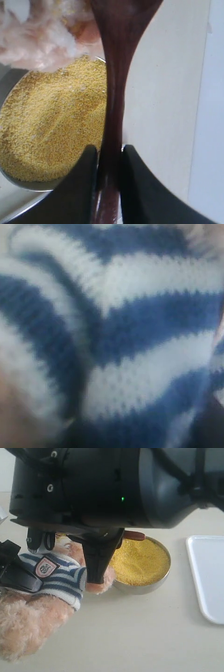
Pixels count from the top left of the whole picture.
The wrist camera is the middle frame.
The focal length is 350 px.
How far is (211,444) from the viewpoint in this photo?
0.237ft

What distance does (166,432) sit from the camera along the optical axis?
8.0 centimetres

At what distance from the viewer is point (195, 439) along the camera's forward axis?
7.4 centimetres

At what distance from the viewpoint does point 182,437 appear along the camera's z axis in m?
0.07
